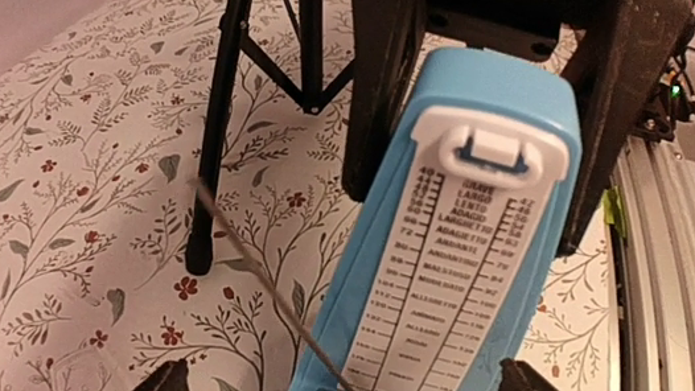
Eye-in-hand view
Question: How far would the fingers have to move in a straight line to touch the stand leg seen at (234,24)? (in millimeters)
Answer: 204mm

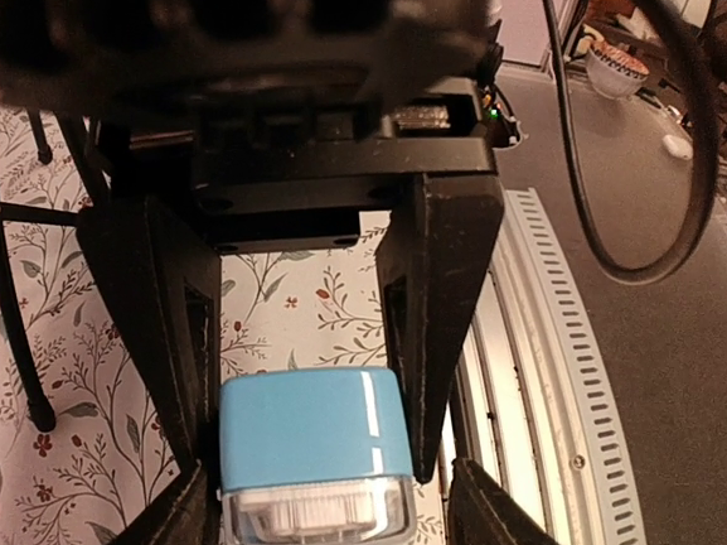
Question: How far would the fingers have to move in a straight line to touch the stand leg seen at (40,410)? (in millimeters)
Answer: 251mm

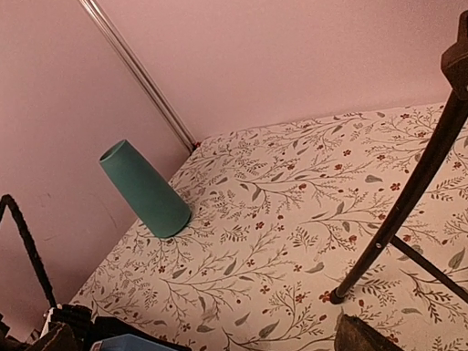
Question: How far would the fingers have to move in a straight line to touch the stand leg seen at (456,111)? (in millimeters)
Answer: 145mm

